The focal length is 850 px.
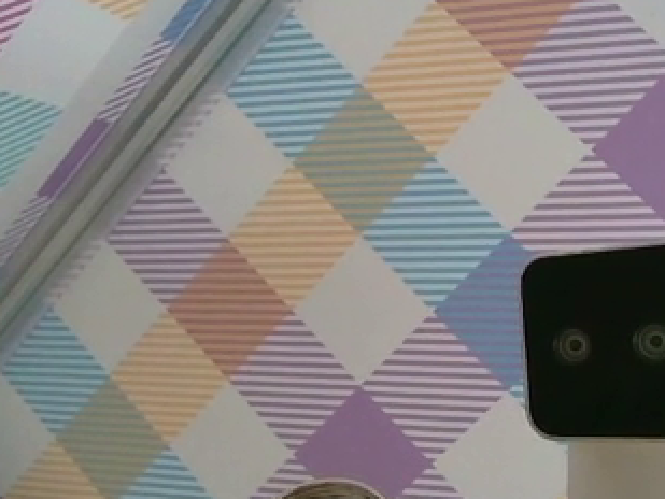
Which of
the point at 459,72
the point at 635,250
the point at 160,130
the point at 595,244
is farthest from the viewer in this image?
the point at 160,130

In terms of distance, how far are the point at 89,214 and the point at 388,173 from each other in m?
0.274

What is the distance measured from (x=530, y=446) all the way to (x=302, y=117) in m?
0.331

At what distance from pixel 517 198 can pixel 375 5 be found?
0.198 meters

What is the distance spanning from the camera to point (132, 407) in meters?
0.787

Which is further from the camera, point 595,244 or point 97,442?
point 97,442

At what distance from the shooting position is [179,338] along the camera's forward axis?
77.0 centimetres

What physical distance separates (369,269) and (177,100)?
21.9 cm

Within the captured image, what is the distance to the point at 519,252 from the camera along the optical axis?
25.73 inches

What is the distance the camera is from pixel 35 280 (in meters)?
0.797

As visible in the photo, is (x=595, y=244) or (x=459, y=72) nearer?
(x=595, y=244)

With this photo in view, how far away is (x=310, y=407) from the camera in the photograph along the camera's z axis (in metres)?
0.719

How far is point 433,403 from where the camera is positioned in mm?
676

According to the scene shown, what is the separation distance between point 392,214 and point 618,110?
7.59 inches

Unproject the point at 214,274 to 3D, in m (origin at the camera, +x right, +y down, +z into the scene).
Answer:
(-0.102, 0.023, 0.758)

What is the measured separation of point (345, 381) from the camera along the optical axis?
707 millimetres

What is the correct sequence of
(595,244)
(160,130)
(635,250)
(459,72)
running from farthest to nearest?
(160,130)
(459,72)
(595,244)
(635,250)

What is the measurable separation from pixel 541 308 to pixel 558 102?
0.495 meters

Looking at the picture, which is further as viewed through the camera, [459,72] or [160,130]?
[160,130]

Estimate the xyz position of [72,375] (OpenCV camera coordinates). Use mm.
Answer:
(-244, 120, 813)

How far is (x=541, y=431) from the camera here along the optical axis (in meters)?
0.186

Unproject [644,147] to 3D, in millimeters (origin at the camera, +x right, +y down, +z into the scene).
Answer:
(232, -76, 620)

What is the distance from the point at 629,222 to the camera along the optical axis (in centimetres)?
62.2
